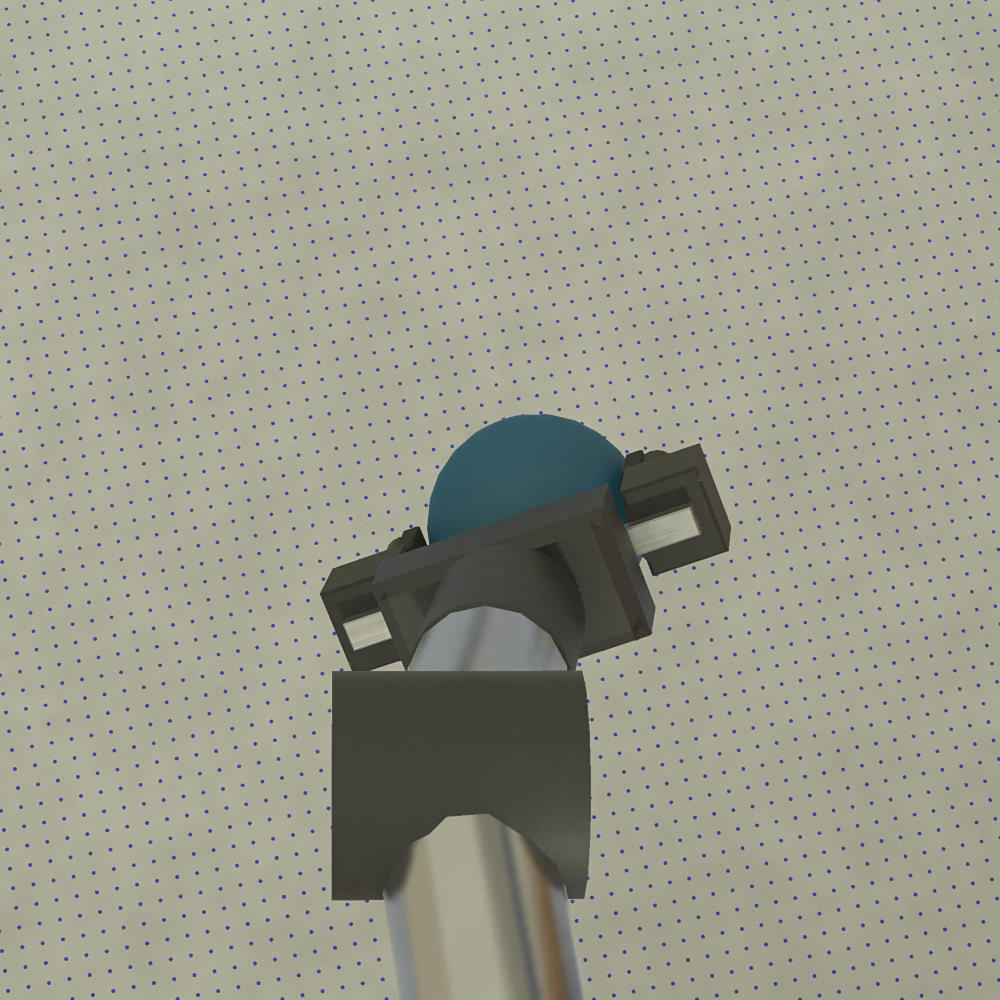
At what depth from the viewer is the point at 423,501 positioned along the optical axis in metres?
1.89

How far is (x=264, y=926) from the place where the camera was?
5.866 feet

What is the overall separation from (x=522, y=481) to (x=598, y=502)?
0.06m

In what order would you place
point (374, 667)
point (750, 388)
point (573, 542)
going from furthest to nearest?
point (750, 388)
point (374, 667)
point (573, 542)

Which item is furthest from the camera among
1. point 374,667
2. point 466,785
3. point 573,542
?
point 374,667

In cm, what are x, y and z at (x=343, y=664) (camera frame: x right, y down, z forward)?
(-9.7, 10.2, 184.9)

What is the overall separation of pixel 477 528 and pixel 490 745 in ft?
0.56

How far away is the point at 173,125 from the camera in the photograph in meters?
1.98

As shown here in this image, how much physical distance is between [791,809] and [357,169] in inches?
20.19

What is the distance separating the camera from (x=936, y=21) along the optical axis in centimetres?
203.5

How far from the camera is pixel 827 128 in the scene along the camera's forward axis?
200.1cm

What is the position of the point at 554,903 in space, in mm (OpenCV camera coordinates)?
(12, 91, 673)

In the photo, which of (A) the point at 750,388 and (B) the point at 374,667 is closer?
(B) the point at 374,667

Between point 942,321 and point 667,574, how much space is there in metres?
0.26

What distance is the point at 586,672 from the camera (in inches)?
73.06

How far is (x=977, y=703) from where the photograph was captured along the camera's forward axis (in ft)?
6.11

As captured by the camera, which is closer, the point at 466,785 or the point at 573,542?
the point at 466,785

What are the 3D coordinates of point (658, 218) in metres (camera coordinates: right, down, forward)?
(0.105, -0.187, 1.970)

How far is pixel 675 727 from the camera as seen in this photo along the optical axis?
1846 mm

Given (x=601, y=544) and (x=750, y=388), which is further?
(x=750, y=388)

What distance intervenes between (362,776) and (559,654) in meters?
0.10

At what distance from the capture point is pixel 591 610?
0.82 metres

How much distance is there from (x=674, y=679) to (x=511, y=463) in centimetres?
99.7
